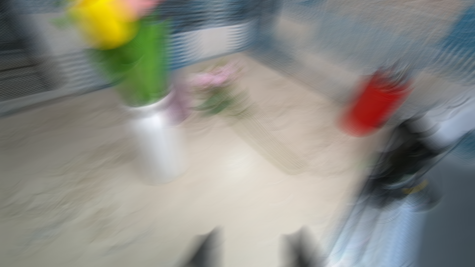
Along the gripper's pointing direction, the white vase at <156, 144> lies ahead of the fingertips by 21.0 cm.
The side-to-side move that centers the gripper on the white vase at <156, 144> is 16.3 cm left.
